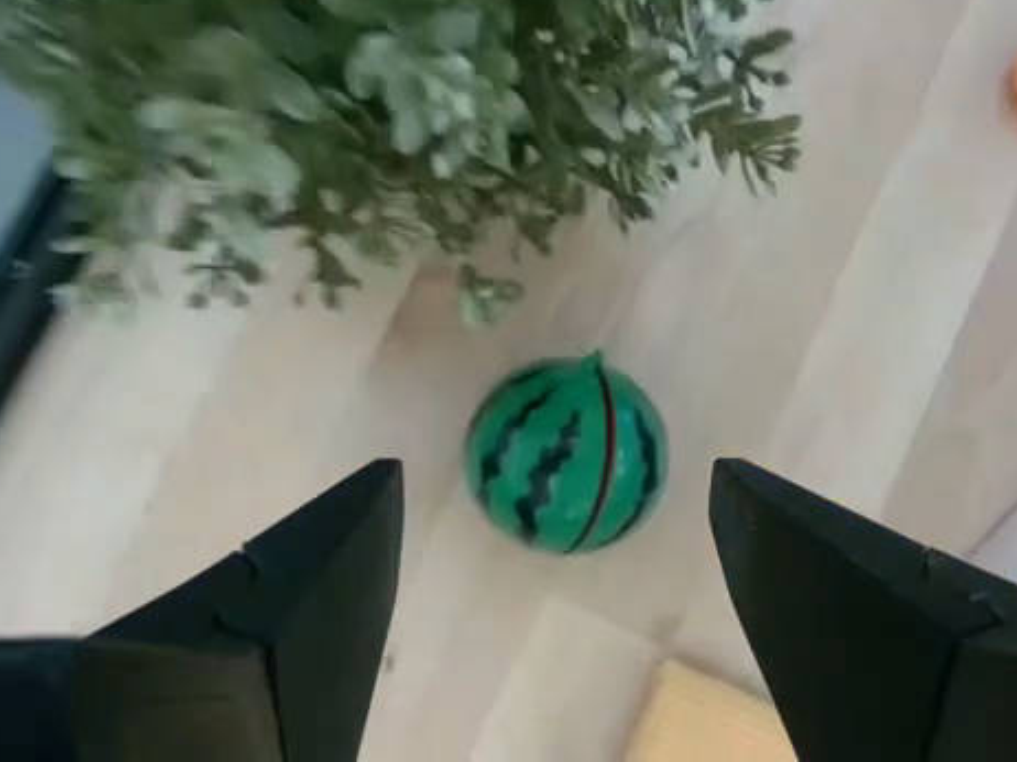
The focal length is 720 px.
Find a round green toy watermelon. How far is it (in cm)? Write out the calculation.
Pixel: (564, 454)
Edges: (496, 525), (637, 385)
Apparent size = sqrt((637 - 496)^2 + (525 - 385)^2) = 199 px
True size: about 5.9 cm
Distance from the camera = focal length * true size / apparent size = 720 * 5.9 / 199 = 21.3 cm
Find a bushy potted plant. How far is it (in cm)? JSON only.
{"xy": [364, 111], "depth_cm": 11.8}
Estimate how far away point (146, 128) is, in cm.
12.3
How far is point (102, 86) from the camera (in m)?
0.121
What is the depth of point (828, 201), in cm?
26.6
